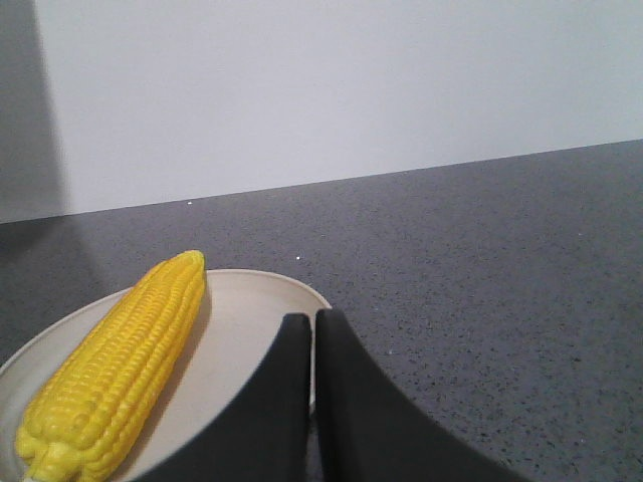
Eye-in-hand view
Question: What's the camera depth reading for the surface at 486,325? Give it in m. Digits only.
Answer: 0.301

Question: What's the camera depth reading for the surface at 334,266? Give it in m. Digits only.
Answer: 0.394

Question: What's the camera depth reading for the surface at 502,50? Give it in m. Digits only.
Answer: 0.598

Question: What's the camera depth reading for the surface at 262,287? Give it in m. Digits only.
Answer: 0.345

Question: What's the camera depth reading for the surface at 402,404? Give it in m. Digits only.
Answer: 0.075

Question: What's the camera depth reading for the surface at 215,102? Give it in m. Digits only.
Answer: 0.606

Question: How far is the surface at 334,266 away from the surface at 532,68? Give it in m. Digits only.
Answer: 0.391

